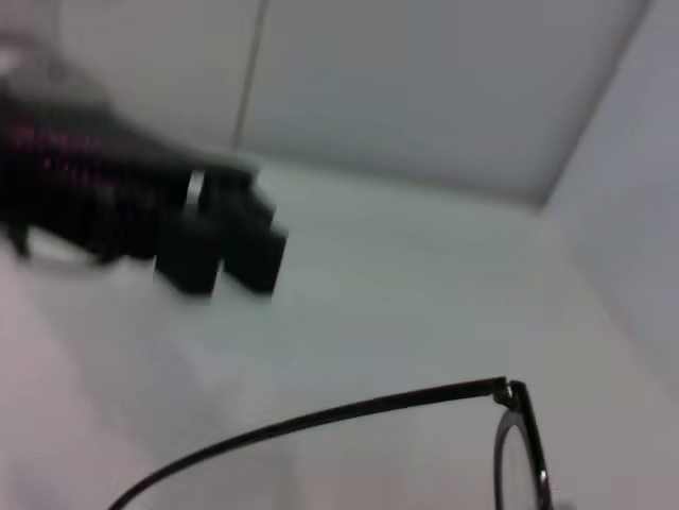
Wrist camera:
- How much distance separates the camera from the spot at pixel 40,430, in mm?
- Roughly 371 millimetres from the viewpoint.
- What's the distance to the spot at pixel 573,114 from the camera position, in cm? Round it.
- About 75 centimetres.
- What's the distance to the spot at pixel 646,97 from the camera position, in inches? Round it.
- Around 25 inches.
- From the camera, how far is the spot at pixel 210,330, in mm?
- Approximately 470 millimetres.
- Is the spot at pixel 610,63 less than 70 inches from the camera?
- Yes.
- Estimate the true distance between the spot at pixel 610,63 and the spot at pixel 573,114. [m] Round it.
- Around 0.07 metres, point to point.
